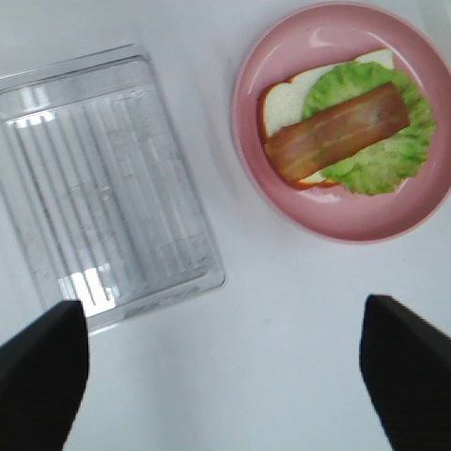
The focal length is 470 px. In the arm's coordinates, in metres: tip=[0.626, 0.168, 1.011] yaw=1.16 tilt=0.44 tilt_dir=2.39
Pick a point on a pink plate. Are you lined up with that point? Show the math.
Pink plate: pixel (325, 33)
Spot straight below the gripper: (163, 259)
Offset right in the picture ≈ 0.138 m
Offset up in the picture ≈ 0.202 m
Picture right, in the arm's axes = (cos(yaw), sin(yaw)) = (cos(1.16), sin(1.16)) = (0.399, 0.917)
Picture up, in the arm's axes = (-sin(yaw), cos(yaw)) = (-0.917, 0.399)
Move = offset right × picture right + offset up × picture up = 0.138 × (0.399, 0.917) + 0.202 × (-0.917, 0.399) = (-0.130, 0.207) m
New position = tip + move = (0.626, 0.168) + (-0.130, 0.207) = (0.496, 0.375) m
Length of the move = √((-0.130)² + 0.207²) = 0.244 m
Lined up (within 0.02 m)? 0.244 ≥ 0.02, so no
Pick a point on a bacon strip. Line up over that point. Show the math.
Bacon strip: pixel (306, 146)
Spot straight below the gripper: (163, 259)
Offset right in the picture ≈ 0.112 m
Offset up in the picture ≈ 0.096 m
Picture right, in the arm's axes = (cos(yaw), sin(yaw)) = (cos(1.16), sin(1.16)) = (0.399, 0.917)
Picture up, in the arm's axes = (-sin(yaw), cos(yaw)) = (-0.917, 0.399)
Move = offset right × picture right + offset up × picture up = 0.112 × (0.399, 0.917) + 0.096 × (-0.917, 0.399) = (-0.043, 0.141) m
New position = tip + move = (0.626, 0.168) + (-0.043, 0.141) = (0.583, 0.309) m
Length of the move = √((-0.043)² + 0.141²) = 0.147 m
Lined up before the move (within 0.02 m)? 0.147 ≥ 0.02, so no
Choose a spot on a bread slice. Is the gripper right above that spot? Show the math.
Bread slice: pixel (283, 100)
Spot straight below the gripper: (163, 259)
Offset right in the picture ≈ 0.095 m
Offset up in the picture ≈ 0.136 m
Picture right, in the arm's axes = (cos(yaw), sin(yaw)) = (cos(1.16), sin(1.16)) = (0.399, 0.917)
Picture up, in the arm's axes = (-sin(yaw), cos(yaw)) = (-0.917, 0.399)
Move = offset right × picture right + offset up × picture up = 0.095 × (0.399, 0.917) + 0.136 × (-0.917, 0.399) = (-0.087, 0.141) m
New position = tip + move = (0.626, 0.168) + (-0.087, 0.141) = (0.539, 0.309) m
Length of the move = √((-0.087)² + 0.141²) = 0.166 m
Lined up (within 0.02 m)? 0.166 ≥ 0.02, so no
